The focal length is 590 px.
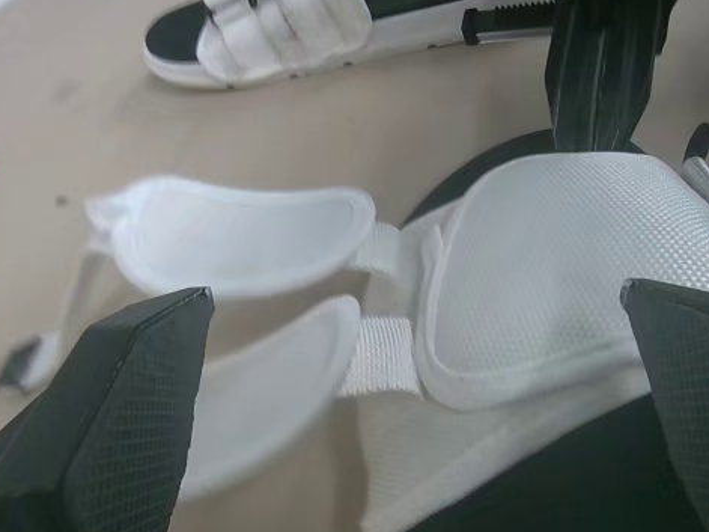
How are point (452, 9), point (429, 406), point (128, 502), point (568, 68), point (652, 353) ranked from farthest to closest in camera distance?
point (452, 9), point (568, 68), point (429, 406), point (652, 353), point (128, 502)

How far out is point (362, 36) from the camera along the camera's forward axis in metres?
0.317

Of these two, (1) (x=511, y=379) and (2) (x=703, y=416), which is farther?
(1) (x=511, y=379)

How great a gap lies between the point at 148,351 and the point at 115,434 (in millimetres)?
13

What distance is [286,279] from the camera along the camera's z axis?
0.189m

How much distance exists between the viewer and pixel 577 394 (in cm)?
11.9

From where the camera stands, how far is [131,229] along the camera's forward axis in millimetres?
213

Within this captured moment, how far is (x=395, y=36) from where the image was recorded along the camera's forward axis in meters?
0.316

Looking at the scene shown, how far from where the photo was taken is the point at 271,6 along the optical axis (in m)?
0.313

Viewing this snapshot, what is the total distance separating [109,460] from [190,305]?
1.29 inches

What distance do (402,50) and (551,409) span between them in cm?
25.3

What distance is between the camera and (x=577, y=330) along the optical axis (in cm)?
12.1

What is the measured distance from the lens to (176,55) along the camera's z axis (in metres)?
0.350

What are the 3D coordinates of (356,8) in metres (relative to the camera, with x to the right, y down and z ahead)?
(0.001, -0.132, 0.306)

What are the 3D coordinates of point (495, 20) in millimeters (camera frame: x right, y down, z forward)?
(58, -100, 241)

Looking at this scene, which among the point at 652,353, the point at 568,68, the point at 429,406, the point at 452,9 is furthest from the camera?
the point at 452,9

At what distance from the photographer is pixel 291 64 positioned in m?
0.332

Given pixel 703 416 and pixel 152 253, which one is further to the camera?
pixel 152 253

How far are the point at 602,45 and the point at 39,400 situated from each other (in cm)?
19.4

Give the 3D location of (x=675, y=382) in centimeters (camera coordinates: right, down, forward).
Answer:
(4.7, 1.7, 8.5)

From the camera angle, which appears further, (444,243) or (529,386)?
(444,243)

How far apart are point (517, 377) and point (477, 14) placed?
0.582 ft
